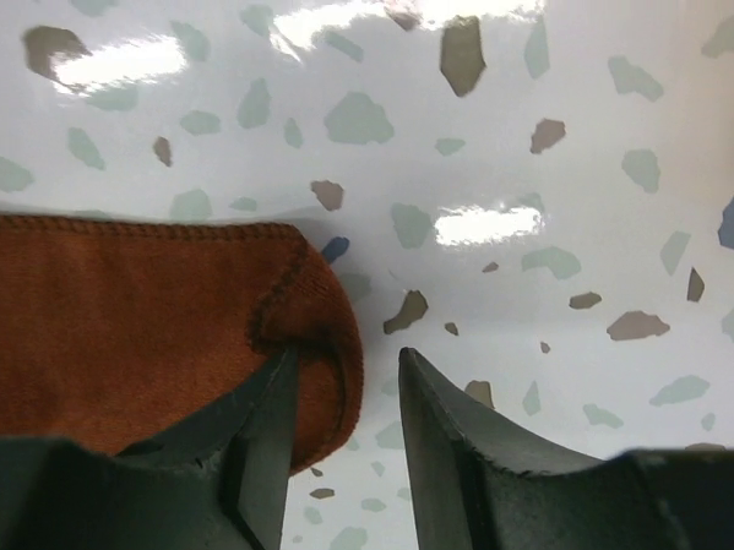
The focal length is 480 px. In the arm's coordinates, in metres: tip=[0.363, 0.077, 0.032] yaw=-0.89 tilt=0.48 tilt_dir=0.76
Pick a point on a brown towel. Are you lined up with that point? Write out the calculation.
Brown towel: pixel (98, 331)
Going straight down, the gripper lands at: (349, 336)
Gap right in the picture ≈ -0.087 m
Gap up in the picture ≈ 0.000 m
Picture right, in the arm's axes = (cos(yaw), sin(yaw)) = (cos(-0.89), sin(-0.89)) = (0.629, -0.777)
Picture up, in the arm's axes = (-sin(yaw), cos(yaw)) = (0.777, 0.629)
Move = gap right × picture right + gap up × picture up = -0.087 × (0.629, -0.777) + 0.000 × (0.777, 0.629) = (-0.055, 0.068) m
Target = tip + move = (0.363, 0.077) + (-0.055, 0.068) = (0.308, 0.145) m
Length of the move = √((-0.055)² + 0.068²) = 0.087 m
Lined up (within 0.02 m)? 0.087 ≥ 0.02, so no
